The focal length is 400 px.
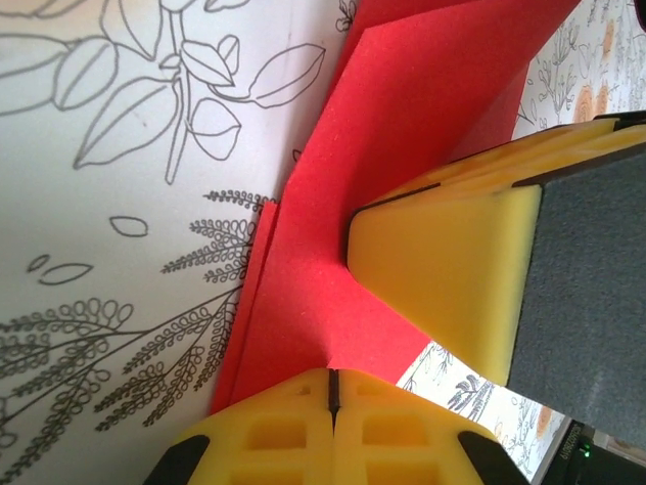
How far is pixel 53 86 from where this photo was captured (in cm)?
4.9

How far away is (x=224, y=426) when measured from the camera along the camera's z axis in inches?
2.60

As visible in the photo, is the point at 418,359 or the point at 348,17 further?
the point at 418,359

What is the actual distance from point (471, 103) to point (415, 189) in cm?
4.2

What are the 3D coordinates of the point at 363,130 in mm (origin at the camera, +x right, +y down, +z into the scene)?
(9, -24, 86)

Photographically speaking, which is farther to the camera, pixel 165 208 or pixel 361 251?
pixel 361 251

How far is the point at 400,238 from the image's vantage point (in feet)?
0.254

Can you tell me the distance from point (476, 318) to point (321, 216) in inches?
1.42

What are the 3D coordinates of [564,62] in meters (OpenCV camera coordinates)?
(0.112, -0.083, 0.182)

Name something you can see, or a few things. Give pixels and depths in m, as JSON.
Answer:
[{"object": "red paper", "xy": [404, 130], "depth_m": 0.095}]

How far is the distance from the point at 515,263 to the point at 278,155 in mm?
45

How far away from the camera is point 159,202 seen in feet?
0.200

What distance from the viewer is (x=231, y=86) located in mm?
66

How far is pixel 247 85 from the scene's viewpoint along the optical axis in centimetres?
6.8

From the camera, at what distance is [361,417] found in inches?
2.70

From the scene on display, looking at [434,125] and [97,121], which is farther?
[434,125]

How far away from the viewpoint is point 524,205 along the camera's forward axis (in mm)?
60
